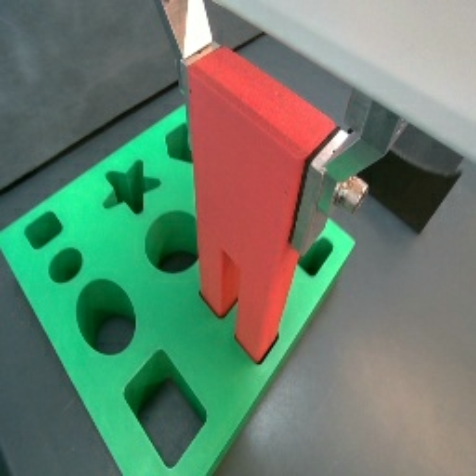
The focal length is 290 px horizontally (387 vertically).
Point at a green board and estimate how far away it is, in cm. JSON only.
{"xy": [99, 250], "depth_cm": 25.2}
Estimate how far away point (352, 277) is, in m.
0.316
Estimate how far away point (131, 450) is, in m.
0.184
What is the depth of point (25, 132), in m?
0.346
